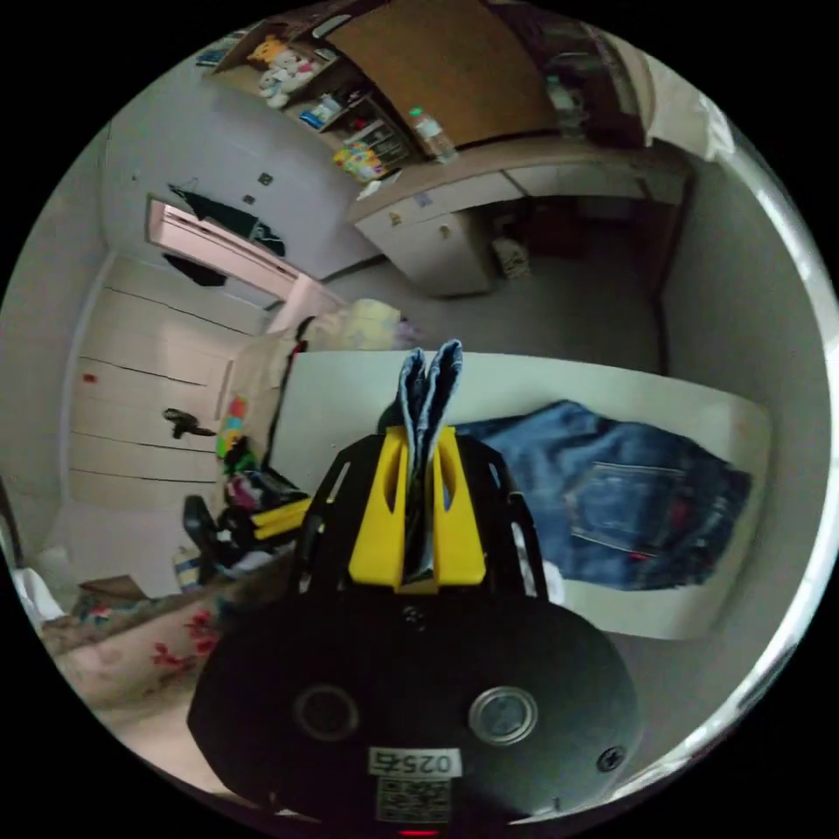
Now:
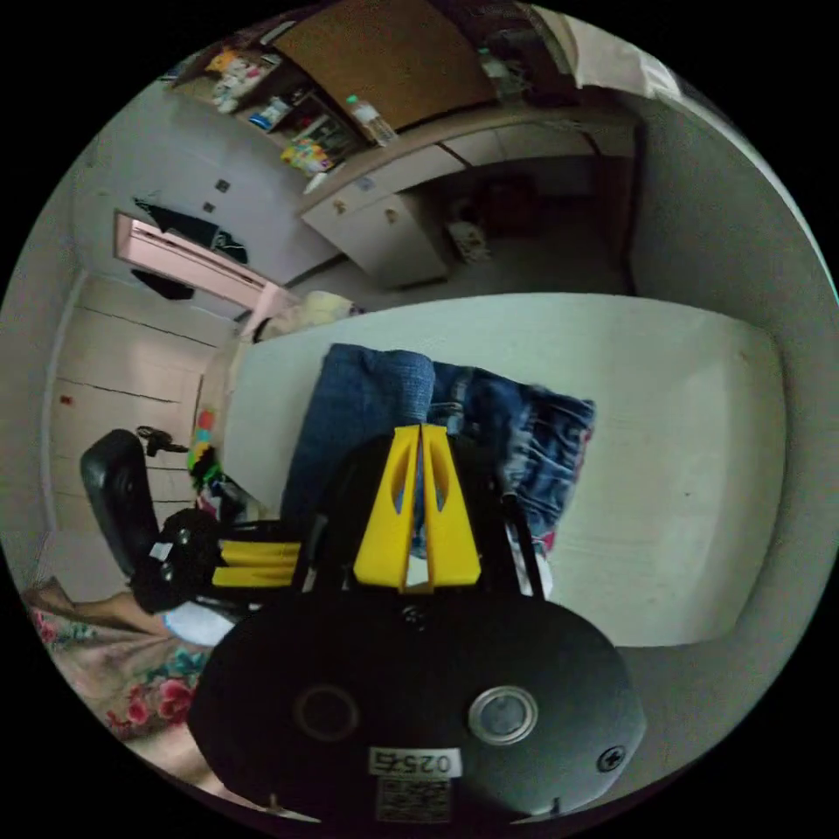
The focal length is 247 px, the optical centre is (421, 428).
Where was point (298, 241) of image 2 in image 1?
[339, 239]
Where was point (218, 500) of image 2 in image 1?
[258, 492]
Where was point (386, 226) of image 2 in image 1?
[438, 241]
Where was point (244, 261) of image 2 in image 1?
[281, 254]
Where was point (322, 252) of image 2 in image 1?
[362, 251]
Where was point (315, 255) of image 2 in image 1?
[355, 254]
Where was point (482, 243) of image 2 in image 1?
[525, 262]
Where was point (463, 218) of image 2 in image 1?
[507, 234]
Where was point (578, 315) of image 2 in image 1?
[626, 387]
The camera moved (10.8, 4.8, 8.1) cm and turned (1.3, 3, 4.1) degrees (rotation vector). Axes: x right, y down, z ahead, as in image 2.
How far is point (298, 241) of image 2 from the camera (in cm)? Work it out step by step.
Same point in image 1: (339, 239)
Lens distortion: too large to triangulate
Depth ≈ 129.3 cm
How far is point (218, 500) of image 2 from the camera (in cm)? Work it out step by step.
Same point in image 1: (258, 492)
Lens distortion: too large to triangulate
Depth ≈ 78.7 cm
